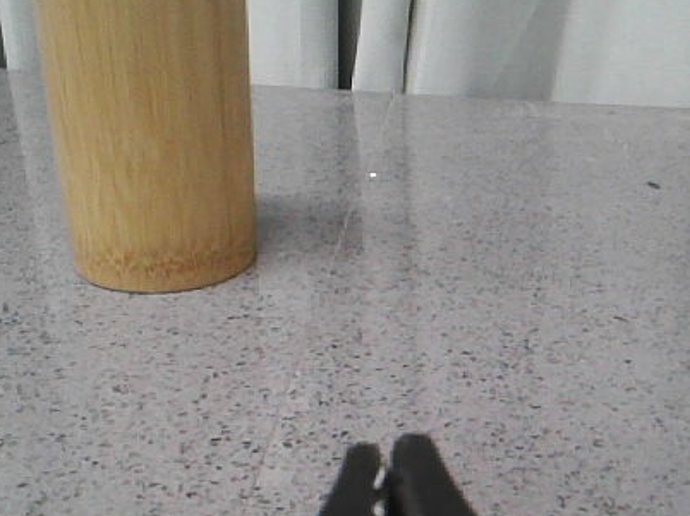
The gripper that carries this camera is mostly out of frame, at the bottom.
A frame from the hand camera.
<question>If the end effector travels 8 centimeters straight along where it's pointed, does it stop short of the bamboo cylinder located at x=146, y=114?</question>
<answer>yes</answer>
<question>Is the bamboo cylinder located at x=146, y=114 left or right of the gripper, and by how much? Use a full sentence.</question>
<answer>With respect to the gripper tips, the lateral displacement of the bamboo cylinder located at x=146, y=114 is 9.0 centimeters to the left.</answer>
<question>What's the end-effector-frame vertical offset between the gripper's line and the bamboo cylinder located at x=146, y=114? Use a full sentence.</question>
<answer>In the wrist view, the vertical jog that puts the tool tip in line with the bamboo cylinder located at x=146, y=114 is 1.7 centimeters up.</answer>
